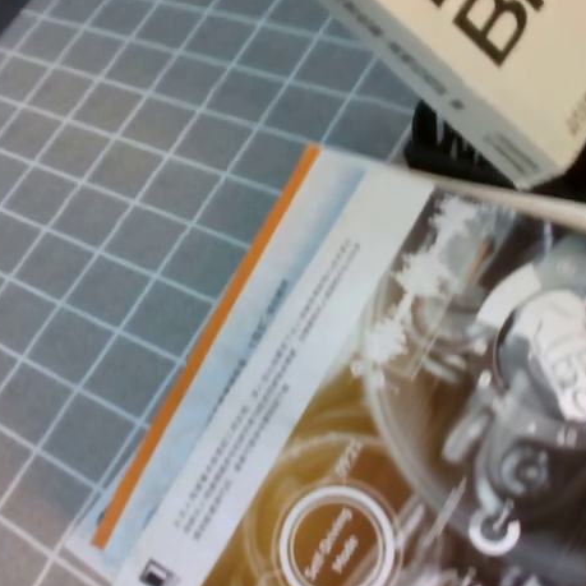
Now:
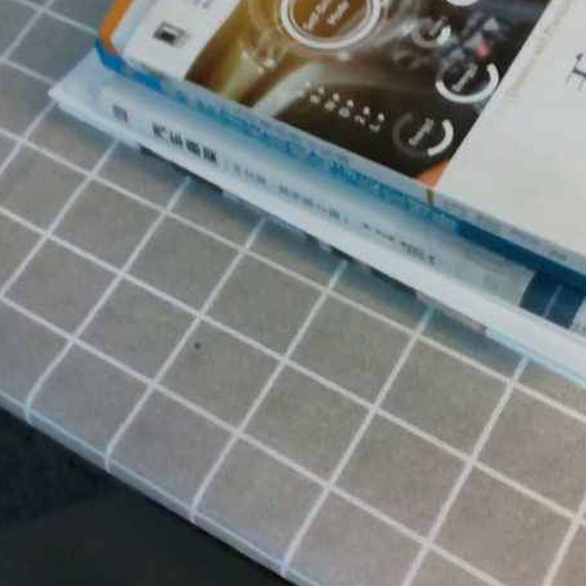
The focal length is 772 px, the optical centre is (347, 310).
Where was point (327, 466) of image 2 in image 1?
out of view
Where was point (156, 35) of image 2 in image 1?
[142, 577]
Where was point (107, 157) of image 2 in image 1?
hidden
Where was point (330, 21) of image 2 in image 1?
[335, 566]
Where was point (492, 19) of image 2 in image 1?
[533, 580]
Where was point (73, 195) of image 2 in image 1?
out of view
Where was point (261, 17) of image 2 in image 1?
[257, 556]
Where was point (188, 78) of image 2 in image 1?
out of view
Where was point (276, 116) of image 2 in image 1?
out of view
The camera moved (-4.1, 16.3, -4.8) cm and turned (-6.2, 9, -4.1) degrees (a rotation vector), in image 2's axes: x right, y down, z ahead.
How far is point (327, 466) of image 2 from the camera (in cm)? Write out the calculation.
Same point in image 1: out of view, so can't triangulate
Estimated depth ≈ 34.9 cm
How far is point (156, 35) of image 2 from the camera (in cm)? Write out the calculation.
Same point in image 1: (142, 577)
Lens distortion: small
Without the rotation = (142, 577) rotated by (6.2, -9, 4.1) degrees = (-3, 479)
Parallax in y = 479 - 35 = 444 px
Pixels from centre = 479 - 310 = 169 px
Depth = (focal length * move down - pixels from centre * move ahead) / parallax = (772 * 16.3 - 169 * (-4.8)) / 444 = (12583.6 - (-811.2)) / 444 = 13394.8 / 444 = 30.2 cm
